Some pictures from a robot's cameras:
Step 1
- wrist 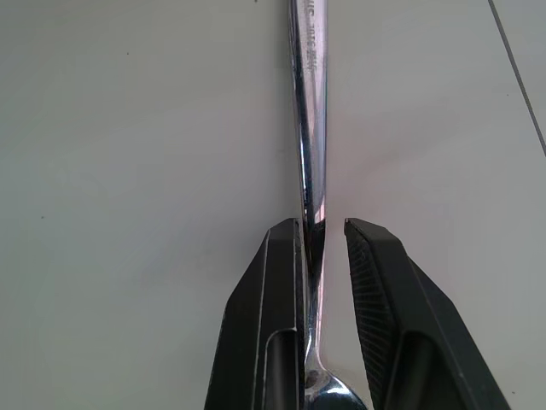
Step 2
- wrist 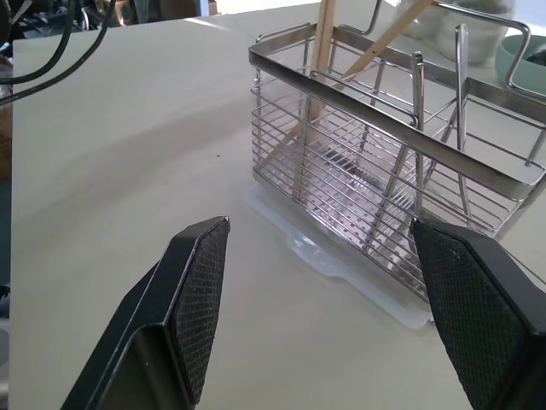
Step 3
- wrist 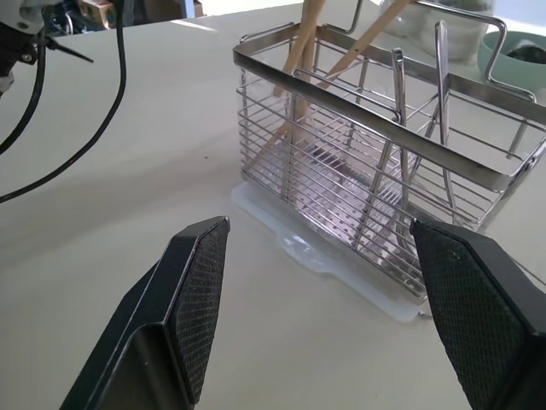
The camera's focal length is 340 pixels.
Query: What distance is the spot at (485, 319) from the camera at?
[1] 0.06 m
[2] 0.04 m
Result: 1
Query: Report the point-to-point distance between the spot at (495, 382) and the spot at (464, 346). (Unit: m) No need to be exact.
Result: 0.01 m
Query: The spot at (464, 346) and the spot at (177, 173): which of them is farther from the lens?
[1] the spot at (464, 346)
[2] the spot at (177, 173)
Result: 2
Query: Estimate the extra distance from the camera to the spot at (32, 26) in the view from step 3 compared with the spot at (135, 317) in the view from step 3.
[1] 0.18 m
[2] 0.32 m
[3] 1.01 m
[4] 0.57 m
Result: 1
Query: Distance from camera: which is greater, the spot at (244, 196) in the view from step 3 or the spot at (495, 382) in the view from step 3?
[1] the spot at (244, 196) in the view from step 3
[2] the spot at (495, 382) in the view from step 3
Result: 1
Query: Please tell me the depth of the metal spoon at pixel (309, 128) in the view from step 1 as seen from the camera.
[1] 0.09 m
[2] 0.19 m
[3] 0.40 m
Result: 1
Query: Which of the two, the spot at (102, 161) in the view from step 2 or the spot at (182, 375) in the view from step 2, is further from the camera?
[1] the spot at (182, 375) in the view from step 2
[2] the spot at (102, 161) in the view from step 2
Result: 2
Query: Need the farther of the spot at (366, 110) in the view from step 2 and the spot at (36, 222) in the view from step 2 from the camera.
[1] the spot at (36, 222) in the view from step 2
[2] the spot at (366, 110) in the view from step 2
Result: 1
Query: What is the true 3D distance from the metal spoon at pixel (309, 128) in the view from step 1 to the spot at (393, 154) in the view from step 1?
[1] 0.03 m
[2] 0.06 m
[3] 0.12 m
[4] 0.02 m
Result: 1
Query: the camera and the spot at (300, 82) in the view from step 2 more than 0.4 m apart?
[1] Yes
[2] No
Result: 2
